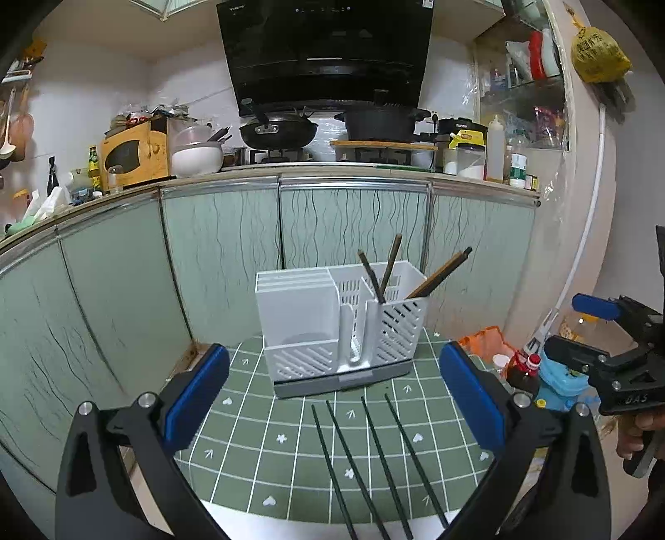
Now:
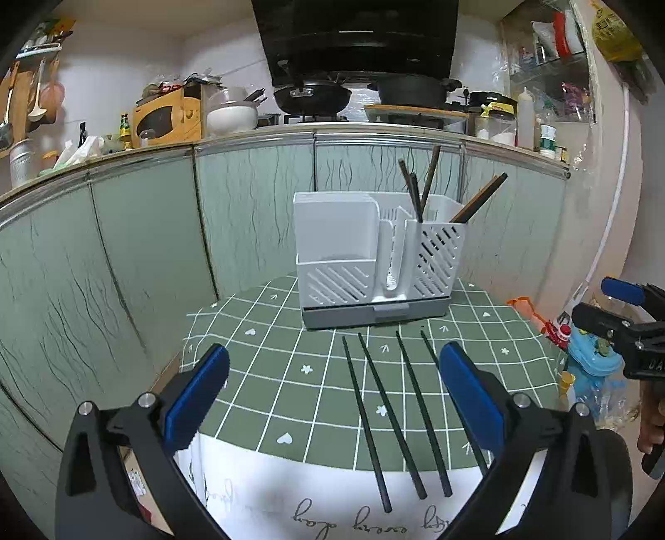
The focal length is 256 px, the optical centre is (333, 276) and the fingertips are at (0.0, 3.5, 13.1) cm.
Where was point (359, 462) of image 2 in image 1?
[333, 517]
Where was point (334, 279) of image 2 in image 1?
[300, 358]
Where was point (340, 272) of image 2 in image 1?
[305, 352]
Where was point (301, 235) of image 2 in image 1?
[265, 320]
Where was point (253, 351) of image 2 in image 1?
[231, 421]
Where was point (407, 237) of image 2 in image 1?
[368, 317]
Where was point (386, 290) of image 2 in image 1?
[350, 361]
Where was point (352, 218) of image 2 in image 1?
[314, 304]
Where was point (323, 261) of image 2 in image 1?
[288, 345]
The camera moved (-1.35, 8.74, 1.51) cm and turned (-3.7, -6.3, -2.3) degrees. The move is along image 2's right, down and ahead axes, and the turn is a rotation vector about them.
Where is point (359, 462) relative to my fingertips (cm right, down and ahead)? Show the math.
Match in image 1: (333, 517)
Lens distortion: too large to triangulate
Estimated depth ~ 19.9 cm
Right of the camera ~ 2.5 cm
Down from the camera ~ 18.0 cm
From the fingertips = (right, down, depth) - fingertips = (2.5, 18.0, 19.9) - (0.0, 3.5, 13.1) = (2.5, 14.5, 6.8) cm
Would the fingertips close on that exact spot? no
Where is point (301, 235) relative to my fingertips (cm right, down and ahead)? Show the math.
Match in image 1: (265, 320)
Lens distortion: small
With the camera's turn undone = (265, 320) rotated by (3.7, 6.3, 2.3) degrees = (294, 300)
Disparity in y = 300 - 235 = 65 px
Pixels from centre = 300 - 276 = 24 px
Depth = (focal length * move down - pixels from centre * move ahead) / disparity = (256 * 8.74 - 24 * 1.51) / 65 = (2237.44 - 36.24) / 65 = 2201.2 / 65 = 33.9 cm
Right of the camera = (x - centre x) * depth / focal length = (301 - 333) * 33.9 / 256 = -4.2 cm
Down from the camera = (y - centre y) * depth / focal length = (235 - 276) * 33.9 / 256 = -5.4 cm
From the fingertips = (right, down, depth) - fingertips = (-4.2, -5.4, 33.9) - (0.0, 3.5, 13.1) = (-4.2, -8.9, 20.8) cm
Would the fingertips close on that exact spot? no
